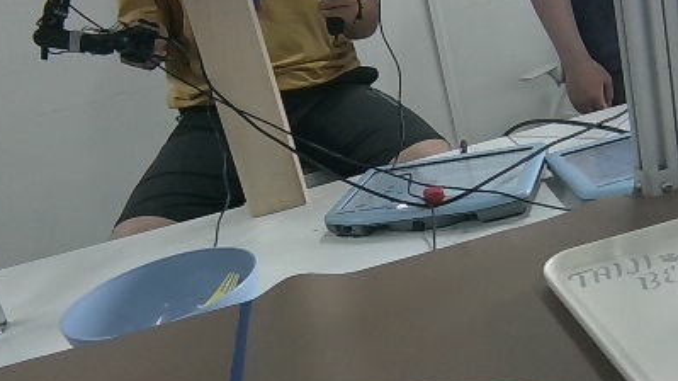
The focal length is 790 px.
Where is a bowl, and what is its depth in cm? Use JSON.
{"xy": [196, 281], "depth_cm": 86.8}
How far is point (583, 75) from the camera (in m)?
1.56
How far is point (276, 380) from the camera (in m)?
0.55
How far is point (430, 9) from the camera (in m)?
2.50
